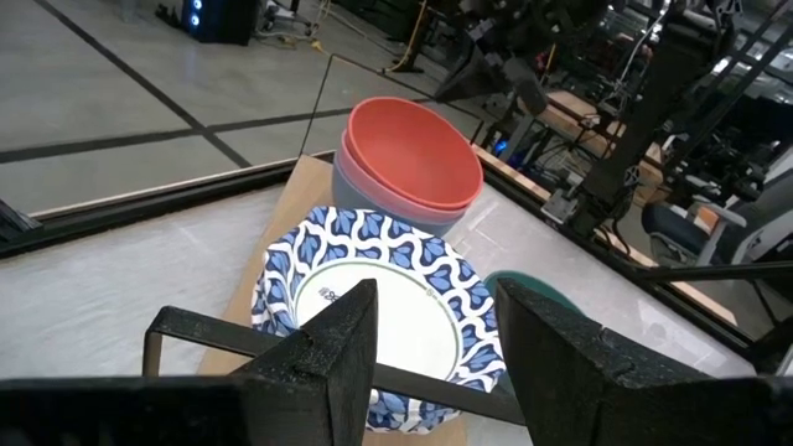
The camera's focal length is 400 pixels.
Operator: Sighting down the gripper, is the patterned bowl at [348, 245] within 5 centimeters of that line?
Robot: no
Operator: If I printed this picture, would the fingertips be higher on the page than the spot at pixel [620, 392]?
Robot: yes
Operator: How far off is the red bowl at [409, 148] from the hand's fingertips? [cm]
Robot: 37.1 centimeters
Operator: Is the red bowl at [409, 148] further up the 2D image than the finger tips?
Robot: yes
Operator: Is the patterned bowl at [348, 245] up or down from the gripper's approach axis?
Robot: down
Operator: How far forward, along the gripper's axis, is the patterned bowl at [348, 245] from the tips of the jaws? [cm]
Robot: 22.6 centimeters
